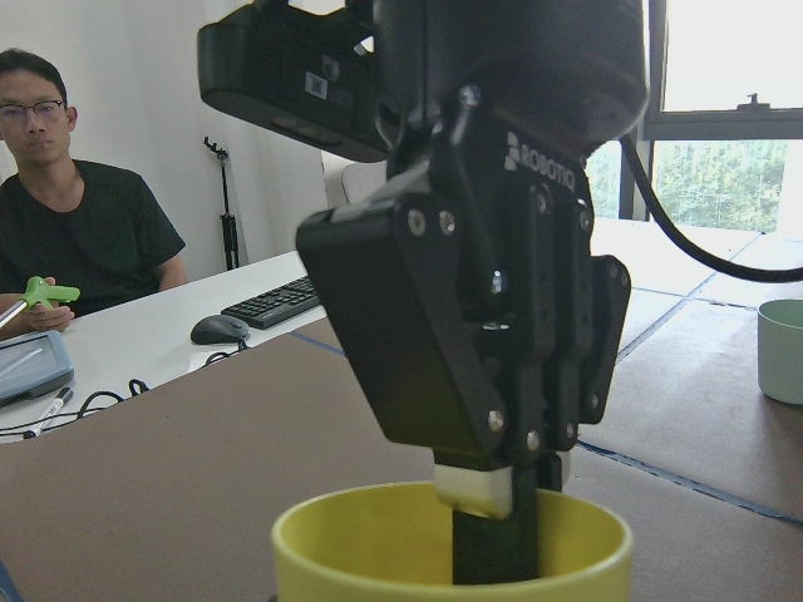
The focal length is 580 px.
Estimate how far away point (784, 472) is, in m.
0.46
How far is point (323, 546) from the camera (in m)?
0.15
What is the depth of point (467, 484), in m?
0.15
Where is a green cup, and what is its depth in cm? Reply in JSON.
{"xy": [779, 316], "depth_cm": 57.3}
